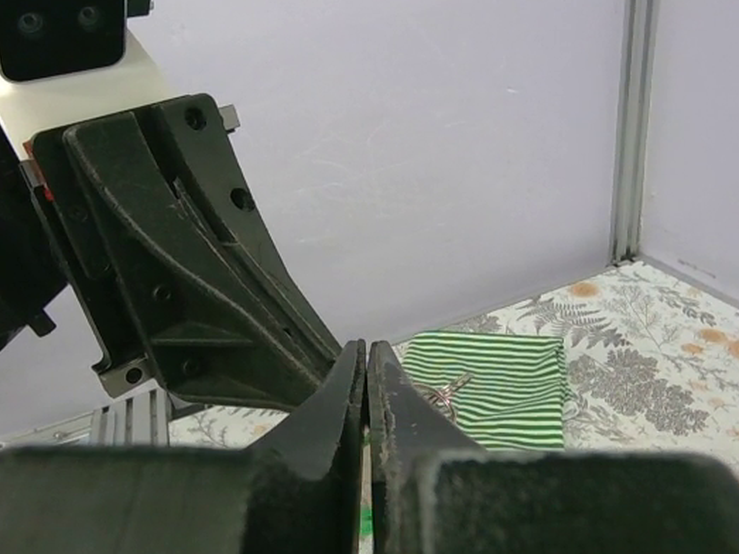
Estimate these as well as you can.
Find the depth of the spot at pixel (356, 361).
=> 12.7 cm
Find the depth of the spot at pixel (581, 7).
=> 70.4 cm
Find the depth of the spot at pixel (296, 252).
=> 70.9 cm
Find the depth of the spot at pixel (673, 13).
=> 69.2 cm
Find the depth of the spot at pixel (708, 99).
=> 68.5 cm
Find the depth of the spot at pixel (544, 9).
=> 68.9 cm
